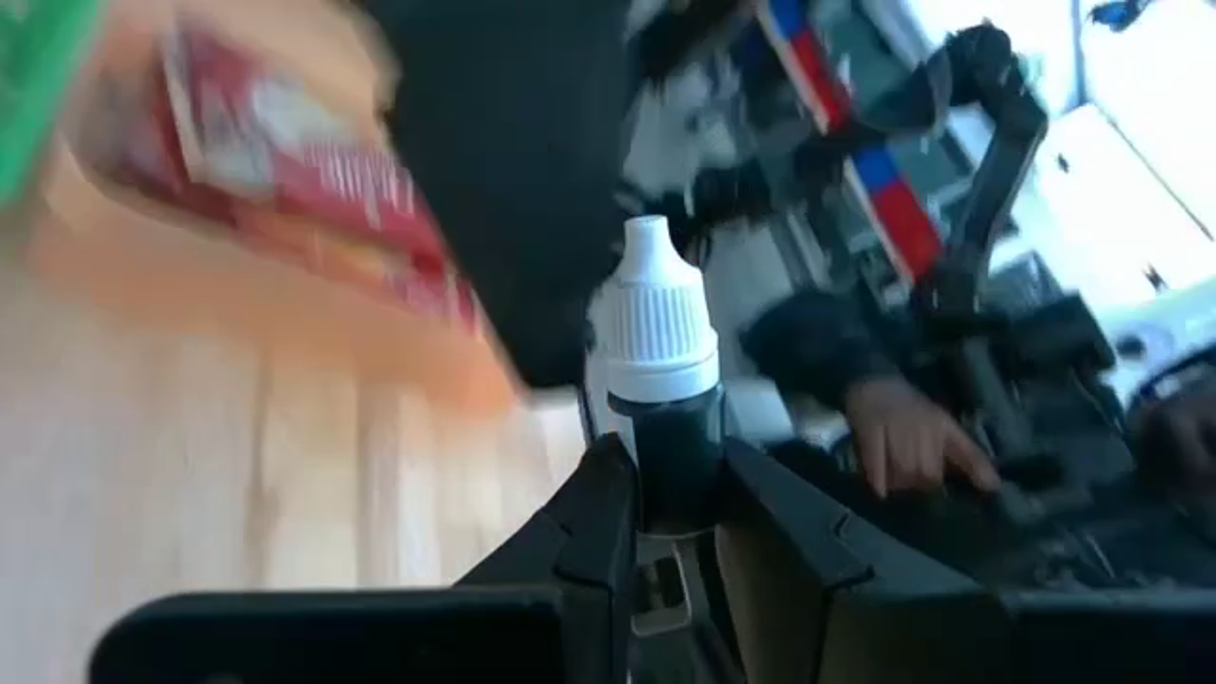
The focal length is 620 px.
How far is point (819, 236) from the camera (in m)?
3.838
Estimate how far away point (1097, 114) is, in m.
3.845
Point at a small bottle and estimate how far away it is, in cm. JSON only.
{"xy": [656, 339], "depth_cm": 9.0}
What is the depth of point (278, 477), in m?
0.257
